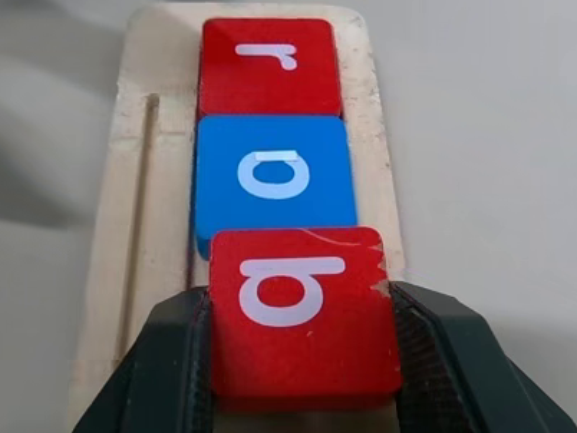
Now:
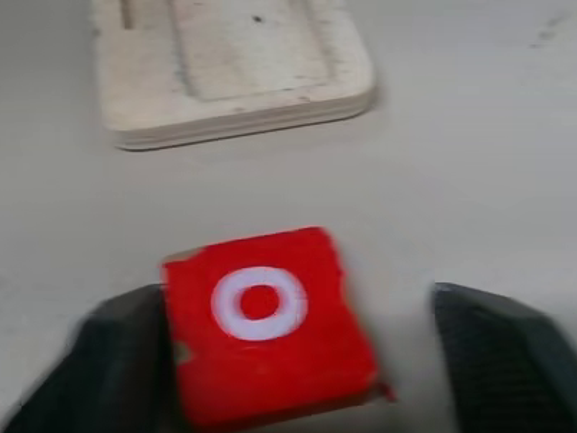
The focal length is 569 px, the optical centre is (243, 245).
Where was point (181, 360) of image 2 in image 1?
moved
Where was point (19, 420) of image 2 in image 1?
on the gripper
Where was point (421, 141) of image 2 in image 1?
out of view
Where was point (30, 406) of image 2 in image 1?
on the gripper
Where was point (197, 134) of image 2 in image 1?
out of view
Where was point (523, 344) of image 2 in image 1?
on the gripper
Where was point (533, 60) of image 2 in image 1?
out of view
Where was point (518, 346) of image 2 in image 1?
on the gripper
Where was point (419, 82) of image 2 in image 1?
out of view
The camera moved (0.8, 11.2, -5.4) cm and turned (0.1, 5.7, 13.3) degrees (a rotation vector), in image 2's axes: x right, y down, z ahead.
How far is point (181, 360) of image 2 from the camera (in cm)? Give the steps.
Same point in image 1: it moved, so can't triangulate
Depth ≈ 8.9 cm
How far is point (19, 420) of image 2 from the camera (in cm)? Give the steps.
Same point in image 1: it moves with the camera, so can't triangulate
Depth ≈ 6.9 cm
